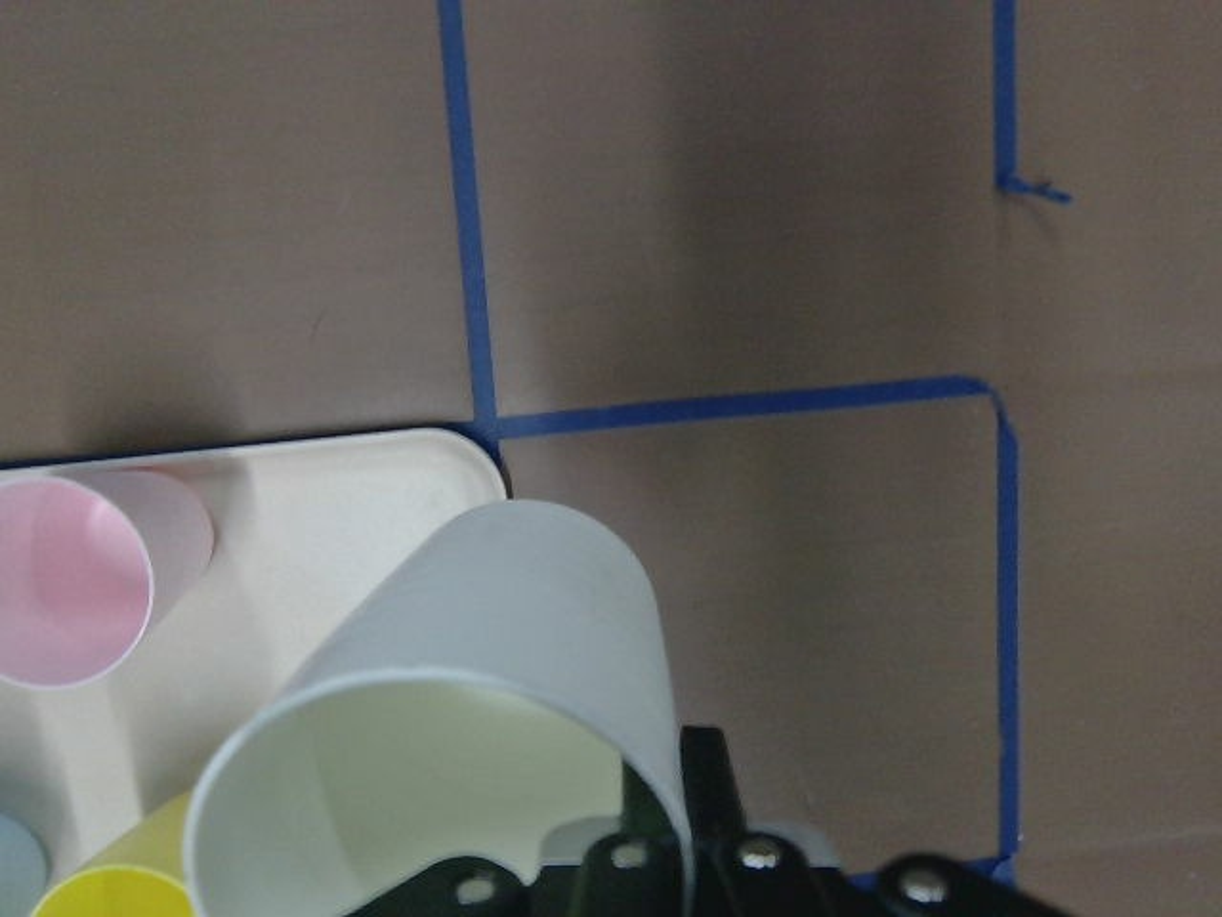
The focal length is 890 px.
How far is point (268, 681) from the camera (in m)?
0.400
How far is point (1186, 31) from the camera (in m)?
0.401
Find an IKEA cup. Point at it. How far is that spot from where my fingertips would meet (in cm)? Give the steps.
Where the fingertips would meet: pixel (684, 779), depth ≈ 16.0 cm
IKEA cup: pixel (104, 549), depth ≈ 38.1 cm
Ahead = object depth - fingertip depth = 38.1 - 16.0 = 22.1 cm
Right of the fingertips ≈ -23.3 cm
Down from the fingertips ≈ -2.0 cm
Distance = √(ahead² + right² + down²) = √(22.1² + (-23.3)² + (-2.0)²) = 32.2 cm
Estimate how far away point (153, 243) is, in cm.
37.7
